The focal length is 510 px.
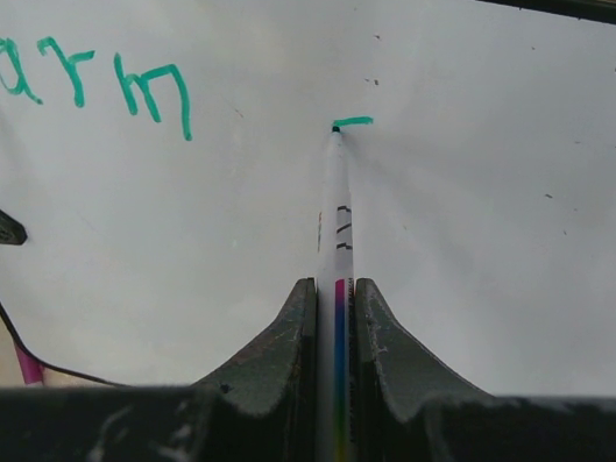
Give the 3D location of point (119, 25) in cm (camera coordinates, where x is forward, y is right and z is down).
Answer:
(17.9, -6.5, -7.2)

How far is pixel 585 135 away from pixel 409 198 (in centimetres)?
6.6

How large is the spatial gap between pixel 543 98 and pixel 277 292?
15.3cm

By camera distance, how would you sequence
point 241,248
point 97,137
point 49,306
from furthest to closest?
point 49,306 > point 241,248 > point 97,137

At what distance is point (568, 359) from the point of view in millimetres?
225

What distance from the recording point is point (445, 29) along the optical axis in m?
0.147

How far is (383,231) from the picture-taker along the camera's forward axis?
0.677ft

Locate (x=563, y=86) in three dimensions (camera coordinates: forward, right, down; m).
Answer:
(0.147, 0.079, -0.045)

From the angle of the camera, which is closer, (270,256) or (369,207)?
(369,207)

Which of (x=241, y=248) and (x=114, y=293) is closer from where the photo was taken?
(x=241, y=248)

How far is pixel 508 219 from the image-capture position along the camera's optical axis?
185 millimetres

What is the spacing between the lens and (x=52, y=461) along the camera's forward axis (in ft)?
0.108

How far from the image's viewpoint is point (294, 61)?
0.554 feet

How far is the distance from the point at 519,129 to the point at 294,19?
82mm

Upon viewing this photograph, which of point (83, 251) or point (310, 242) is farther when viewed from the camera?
point (83, 251)

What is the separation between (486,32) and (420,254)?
3.74 inches

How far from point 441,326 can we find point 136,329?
0.603ft

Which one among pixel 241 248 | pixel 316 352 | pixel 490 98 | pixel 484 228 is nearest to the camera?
pixel 316 352

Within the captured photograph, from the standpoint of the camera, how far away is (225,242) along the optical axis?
0.240 metres

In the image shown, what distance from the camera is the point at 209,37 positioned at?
0.172m

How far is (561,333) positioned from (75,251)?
247 millimetres

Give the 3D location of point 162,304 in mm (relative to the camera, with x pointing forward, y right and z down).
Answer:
(289, -80, 41)

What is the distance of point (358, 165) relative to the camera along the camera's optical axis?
18.9 centimetres
